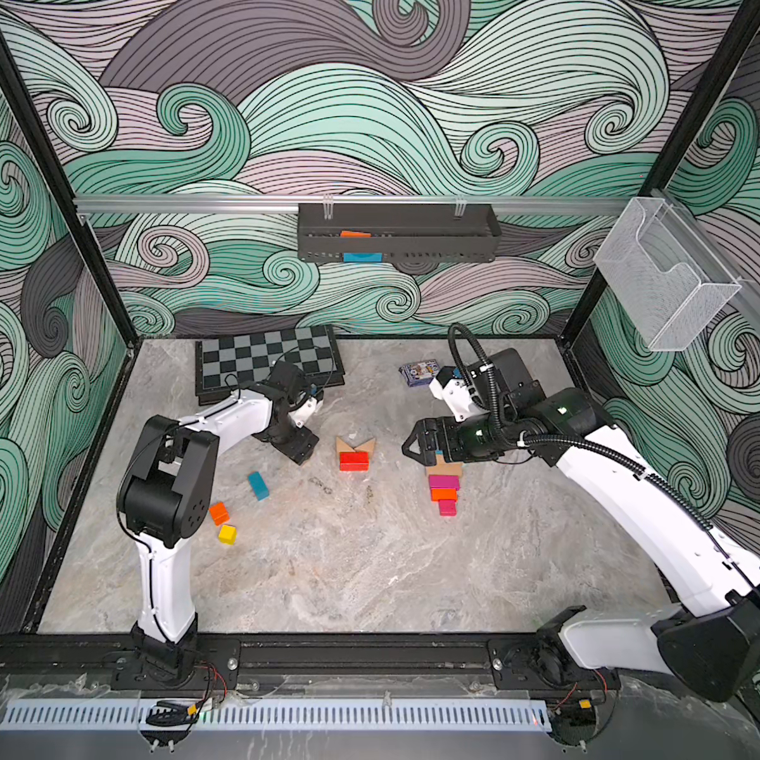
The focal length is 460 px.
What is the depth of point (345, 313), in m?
1.215
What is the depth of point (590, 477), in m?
0.485
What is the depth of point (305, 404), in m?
0.911
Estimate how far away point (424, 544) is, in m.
0.881
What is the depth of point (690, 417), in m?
0.869
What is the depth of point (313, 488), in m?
0.957
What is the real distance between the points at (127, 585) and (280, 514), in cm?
29.9
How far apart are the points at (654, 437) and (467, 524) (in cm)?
44.2
